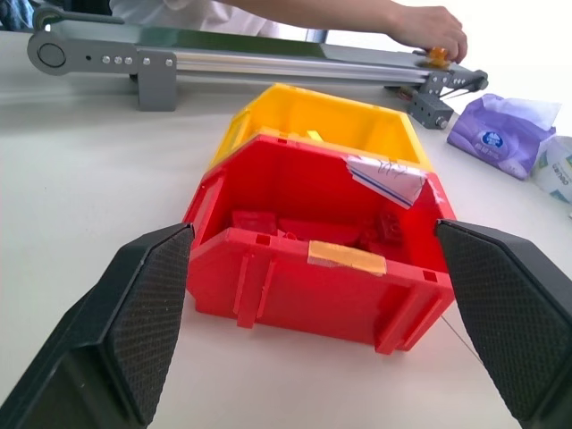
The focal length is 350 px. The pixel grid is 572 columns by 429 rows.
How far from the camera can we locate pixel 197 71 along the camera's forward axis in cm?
42.1

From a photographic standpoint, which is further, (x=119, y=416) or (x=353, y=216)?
(x=353, y=216)

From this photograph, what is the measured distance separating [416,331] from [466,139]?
1.371ft

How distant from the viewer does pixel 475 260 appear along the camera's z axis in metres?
0.08

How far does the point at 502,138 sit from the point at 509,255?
1.653 ft

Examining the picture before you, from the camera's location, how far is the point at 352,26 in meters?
0.58

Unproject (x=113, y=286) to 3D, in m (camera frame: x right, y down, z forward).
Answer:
(-0.031, 0.013, 0.064)

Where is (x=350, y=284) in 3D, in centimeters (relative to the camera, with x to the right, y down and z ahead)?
(3.5, 3.6, 17.8)

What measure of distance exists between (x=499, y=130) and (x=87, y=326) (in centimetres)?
56.7

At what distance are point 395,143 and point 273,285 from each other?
21.8 centimetres

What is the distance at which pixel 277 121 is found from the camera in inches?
14.09

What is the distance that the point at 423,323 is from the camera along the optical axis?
185 mm

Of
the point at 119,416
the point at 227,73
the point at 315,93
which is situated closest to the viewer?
the point at 119,416

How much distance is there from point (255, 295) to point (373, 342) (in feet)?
0.28

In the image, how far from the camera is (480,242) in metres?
0.08

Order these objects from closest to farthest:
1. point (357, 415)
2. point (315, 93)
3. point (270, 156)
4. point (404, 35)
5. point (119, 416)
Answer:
point (119, 416)
point (357, 415)
point (270, 156)
point (315, 93)
point (404, 35)

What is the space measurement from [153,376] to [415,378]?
19.0cm

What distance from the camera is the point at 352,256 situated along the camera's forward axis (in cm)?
16.9

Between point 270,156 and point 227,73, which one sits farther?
point 227,73

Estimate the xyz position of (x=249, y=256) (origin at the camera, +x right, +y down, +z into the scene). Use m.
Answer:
(-0.015, 0.020, 0.168)

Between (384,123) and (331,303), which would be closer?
(331,303)

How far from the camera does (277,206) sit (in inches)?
10.75

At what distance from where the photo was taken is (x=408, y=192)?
25.8 cm
